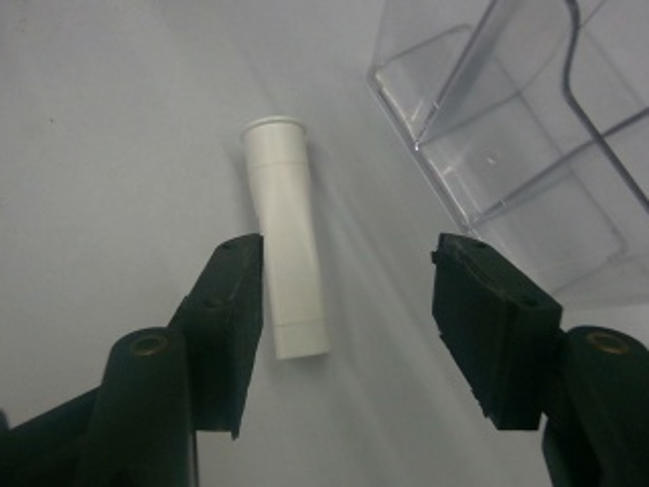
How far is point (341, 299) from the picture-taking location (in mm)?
177

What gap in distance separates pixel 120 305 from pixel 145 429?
135 millimetres

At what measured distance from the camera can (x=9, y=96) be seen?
0.191 meters

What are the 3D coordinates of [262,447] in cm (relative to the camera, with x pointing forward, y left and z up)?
(16.4, 2.3, -7.6)

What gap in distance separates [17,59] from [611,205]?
270mm

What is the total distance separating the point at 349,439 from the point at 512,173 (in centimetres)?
12.8

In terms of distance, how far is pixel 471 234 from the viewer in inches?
7.27

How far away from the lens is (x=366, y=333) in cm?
17.5

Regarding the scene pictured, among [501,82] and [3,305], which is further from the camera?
[501,82]

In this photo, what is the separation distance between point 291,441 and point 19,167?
0.528 feet

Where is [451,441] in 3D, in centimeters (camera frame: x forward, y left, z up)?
(16.7, -4.8, -7.5)

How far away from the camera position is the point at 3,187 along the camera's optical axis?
18.2cm

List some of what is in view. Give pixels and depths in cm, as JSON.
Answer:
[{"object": "tube", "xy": [286, 238], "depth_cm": 15.9}, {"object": "box", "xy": [581, 153], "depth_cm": 19.3}]

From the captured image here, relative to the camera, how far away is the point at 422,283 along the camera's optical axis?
0.589 feet

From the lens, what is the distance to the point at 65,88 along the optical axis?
0.632 ft

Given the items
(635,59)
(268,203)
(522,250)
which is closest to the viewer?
(268,203)

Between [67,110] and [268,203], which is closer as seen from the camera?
[268,203]

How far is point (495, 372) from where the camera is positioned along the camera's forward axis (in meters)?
0.075
